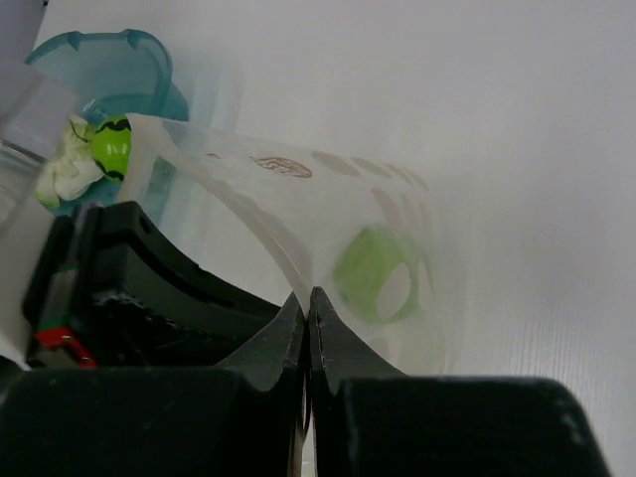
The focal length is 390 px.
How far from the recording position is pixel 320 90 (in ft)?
1.491

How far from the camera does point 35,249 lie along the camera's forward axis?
13.1 centimetres

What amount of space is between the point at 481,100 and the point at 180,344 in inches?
14.83

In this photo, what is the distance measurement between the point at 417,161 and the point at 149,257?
31.7 cm

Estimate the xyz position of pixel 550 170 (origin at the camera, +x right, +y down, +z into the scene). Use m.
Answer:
(0.216, -0.066, 0.359)

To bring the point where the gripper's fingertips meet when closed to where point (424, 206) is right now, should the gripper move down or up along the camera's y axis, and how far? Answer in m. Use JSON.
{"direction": "up", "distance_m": 0.056}

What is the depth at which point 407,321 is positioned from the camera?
1.189 ft

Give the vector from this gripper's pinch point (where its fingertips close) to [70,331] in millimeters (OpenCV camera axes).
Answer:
(-66, 5, -41)

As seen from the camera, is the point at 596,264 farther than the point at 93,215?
Yes

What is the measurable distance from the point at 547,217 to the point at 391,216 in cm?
14.1

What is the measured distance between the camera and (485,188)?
37.3 cm

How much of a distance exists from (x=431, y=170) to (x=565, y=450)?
1.266 feet

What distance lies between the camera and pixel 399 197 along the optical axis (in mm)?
396

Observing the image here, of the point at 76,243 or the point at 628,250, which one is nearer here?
the point at 76,243

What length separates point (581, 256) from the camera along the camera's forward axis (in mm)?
335

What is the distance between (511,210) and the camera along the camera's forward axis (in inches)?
14.23

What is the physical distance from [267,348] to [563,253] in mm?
341

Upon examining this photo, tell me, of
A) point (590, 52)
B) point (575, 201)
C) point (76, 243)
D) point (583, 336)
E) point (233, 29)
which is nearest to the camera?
point (76, 243)

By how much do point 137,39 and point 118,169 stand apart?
159mm

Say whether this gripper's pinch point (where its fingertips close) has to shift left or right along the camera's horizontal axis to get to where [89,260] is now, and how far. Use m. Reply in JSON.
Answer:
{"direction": "left", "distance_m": 0.070}

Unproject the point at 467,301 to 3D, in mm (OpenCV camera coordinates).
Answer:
(137, 55, 355)

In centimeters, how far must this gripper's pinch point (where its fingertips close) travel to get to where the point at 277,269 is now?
27.4

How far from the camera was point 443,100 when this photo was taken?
15.97 inches

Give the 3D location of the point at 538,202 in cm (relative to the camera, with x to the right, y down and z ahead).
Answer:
(20.3, -3.7, 35.6)

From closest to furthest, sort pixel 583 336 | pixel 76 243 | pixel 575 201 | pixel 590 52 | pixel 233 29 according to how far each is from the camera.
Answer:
1. pixel 76 243
2. pixel 583 336
3. pixel 575 201
4. pixel 590 52
5. pixel 233 29

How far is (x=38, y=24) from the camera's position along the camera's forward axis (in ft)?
2.281

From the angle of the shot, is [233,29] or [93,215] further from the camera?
[233,29]
